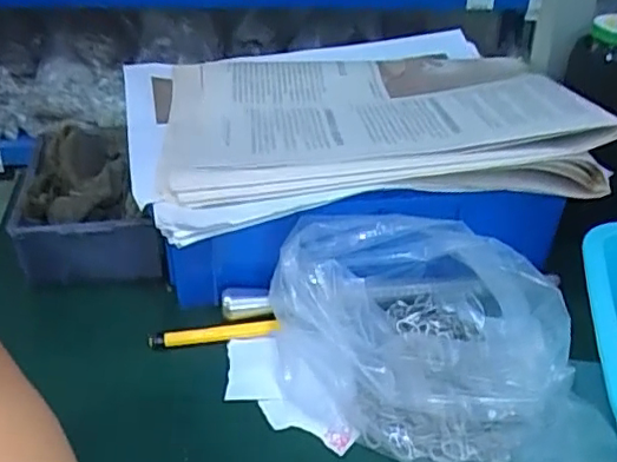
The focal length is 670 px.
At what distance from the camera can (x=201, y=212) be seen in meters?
0.39

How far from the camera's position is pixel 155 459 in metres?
0.38

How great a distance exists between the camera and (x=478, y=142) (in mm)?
397

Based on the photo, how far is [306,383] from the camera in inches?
15.39

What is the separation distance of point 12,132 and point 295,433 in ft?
7.38

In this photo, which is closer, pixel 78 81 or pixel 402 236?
pixel 402 236

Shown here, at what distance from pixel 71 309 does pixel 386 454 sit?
233mm

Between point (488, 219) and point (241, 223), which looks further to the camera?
point (488, 219)

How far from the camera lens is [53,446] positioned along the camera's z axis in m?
0.26

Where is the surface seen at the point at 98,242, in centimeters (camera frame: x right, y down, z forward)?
(-13.9, 0.7, 45.3)

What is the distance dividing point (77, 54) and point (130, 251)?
232.9 cm

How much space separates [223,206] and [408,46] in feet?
0.93

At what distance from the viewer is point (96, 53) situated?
2533mm

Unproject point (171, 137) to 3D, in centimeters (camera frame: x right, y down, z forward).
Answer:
(-9.4, -6.5, 46.8)

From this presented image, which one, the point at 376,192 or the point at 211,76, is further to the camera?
the point at 211,76

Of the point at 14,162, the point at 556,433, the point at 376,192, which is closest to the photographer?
the point at 556,433

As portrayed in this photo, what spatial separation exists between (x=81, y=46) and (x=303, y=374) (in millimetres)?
2403

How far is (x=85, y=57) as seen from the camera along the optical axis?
254.2 cm

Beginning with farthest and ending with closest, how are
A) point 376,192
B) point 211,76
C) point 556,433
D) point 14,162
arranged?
point 14,162 > point 211,76 > point 376,192 > point 556,433

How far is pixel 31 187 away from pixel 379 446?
30.6 centimetres

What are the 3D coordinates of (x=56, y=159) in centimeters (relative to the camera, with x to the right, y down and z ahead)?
(-19.8, -5.6, 53.8)

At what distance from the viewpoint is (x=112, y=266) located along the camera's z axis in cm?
46.7

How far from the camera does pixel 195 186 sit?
1.282 feet
